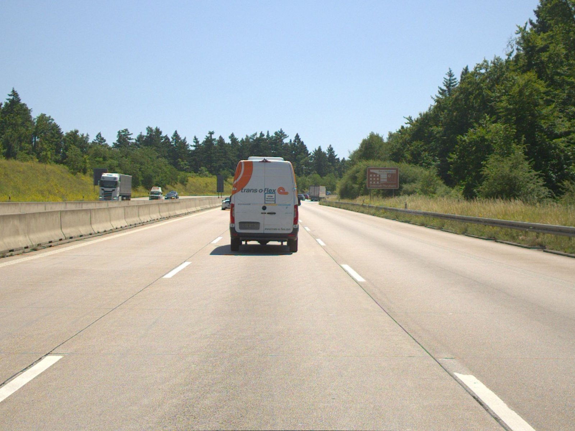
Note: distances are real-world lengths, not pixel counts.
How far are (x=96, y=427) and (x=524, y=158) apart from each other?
2723 inches

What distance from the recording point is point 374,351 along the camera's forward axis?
1246 centimetres

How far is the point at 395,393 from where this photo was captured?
9898 mm

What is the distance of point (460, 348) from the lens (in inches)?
512

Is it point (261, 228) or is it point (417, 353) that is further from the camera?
point (261, 228)

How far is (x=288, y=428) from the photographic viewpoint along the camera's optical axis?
8298 millimetres

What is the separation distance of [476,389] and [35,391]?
3.54 m

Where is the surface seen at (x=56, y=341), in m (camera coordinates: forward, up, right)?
(12.98, -1.32, -2.43)

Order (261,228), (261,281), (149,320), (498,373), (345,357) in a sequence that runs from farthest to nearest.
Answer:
(261,228), (261,281), (149,320), (345,357), (498,373)

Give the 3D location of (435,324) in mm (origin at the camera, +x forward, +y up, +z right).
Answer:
(15578, -1368, 1865)

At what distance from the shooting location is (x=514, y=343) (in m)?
13.5

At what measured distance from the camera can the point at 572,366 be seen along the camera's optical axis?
38.6 feet

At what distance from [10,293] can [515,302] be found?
782 centimetres

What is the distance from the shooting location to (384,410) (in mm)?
8972

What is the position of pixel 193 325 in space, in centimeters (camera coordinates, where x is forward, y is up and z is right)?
(1491, -133, -114)

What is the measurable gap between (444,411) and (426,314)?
26.0 ft

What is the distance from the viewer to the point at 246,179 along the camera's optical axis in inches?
1309

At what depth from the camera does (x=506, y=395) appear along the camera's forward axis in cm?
987

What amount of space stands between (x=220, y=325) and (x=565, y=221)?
33337mm

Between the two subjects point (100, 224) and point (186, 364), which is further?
point (100, 224)

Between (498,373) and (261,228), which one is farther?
(261,228)

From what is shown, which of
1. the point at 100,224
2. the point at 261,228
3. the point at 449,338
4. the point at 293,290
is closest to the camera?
the point at 449,338

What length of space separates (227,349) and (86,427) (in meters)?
4.36
